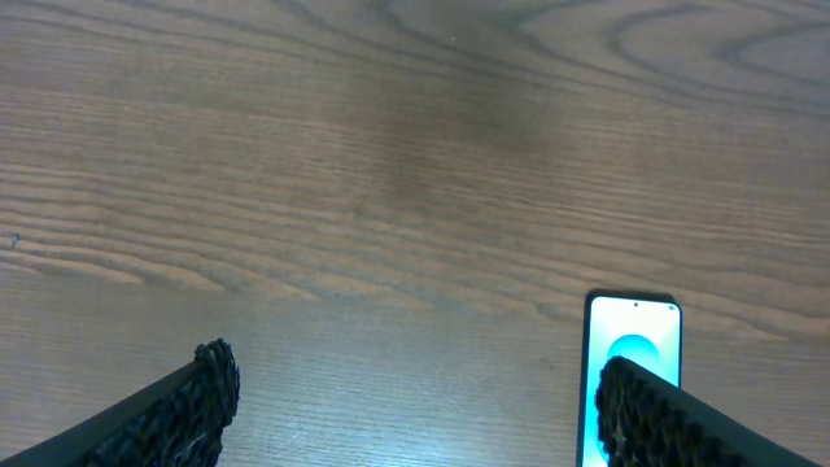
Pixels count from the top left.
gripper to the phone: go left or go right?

Right.

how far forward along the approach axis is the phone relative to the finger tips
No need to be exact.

Approximately 0.19 meters.

